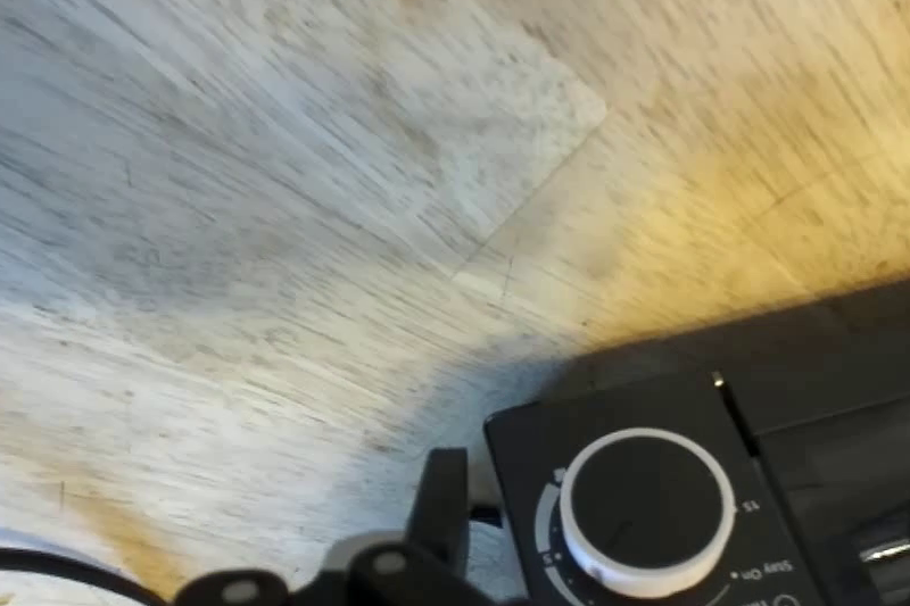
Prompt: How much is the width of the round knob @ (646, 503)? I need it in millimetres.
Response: Looks like 46 millimetres.

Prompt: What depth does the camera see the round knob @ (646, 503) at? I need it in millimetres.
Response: Around 224 millimetres.

